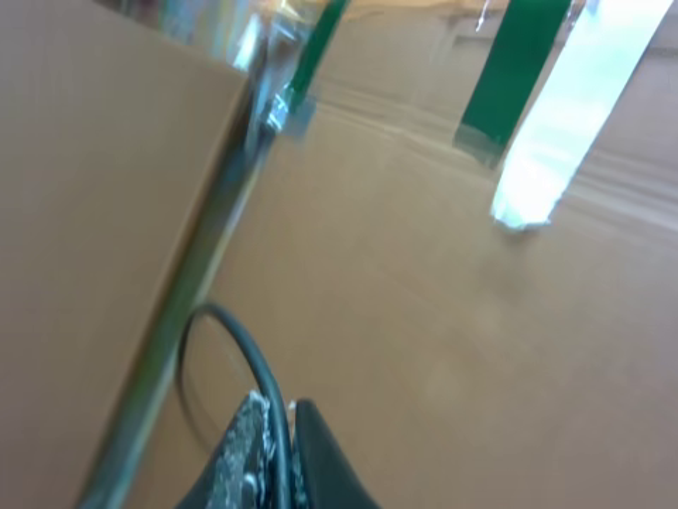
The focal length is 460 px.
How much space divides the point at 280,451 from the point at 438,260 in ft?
0.986

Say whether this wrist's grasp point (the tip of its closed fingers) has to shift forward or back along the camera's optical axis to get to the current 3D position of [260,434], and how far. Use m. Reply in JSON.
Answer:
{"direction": "back", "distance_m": 0.020}

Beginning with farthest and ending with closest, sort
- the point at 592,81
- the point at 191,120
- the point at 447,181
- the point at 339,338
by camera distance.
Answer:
1. the point at 191,120
2. the point at 339,338
3. the point at 447,181
4. the point at 592,81

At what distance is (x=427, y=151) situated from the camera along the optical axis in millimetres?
394

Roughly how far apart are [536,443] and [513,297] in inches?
3.44

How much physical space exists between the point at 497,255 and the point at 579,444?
0.400ft

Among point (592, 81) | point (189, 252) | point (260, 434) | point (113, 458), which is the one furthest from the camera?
point (113, 458)

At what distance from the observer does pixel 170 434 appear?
2.068 ft

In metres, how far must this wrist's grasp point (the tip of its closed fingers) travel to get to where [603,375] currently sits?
0.228

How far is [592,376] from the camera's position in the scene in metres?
0.266

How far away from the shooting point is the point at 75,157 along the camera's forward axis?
1.555ft

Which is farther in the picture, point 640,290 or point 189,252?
point 189,252

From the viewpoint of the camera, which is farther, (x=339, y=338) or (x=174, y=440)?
(x=174, y=440)

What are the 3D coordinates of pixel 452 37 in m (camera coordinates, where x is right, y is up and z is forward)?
(0.096, 0.186, 0.403)

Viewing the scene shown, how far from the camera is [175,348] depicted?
65.2 centimetres

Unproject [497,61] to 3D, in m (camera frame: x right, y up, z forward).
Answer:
(0.117, 0.144, 0.354)

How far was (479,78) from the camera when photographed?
0.366m

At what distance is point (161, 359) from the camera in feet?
2.122

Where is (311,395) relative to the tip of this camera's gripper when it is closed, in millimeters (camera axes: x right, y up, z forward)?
(-16, -97, 335)

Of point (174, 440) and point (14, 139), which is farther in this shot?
point (174, 440)

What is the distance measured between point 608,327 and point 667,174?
8.6 cm

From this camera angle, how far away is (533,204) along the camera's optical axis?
0.311 m

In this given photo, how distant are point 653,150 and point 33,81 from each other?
515 millimetres

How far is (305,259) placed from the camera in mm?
484

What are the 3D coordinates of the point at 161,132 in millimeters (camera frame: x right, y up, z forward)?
(-206, 142, 513)

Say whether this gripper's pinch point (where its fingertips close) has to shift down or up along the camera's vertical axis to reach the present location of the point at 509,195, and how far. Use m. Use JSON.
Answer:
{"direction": "up", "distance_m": 0.074}

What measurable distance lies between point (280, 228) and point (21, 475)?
0.517m
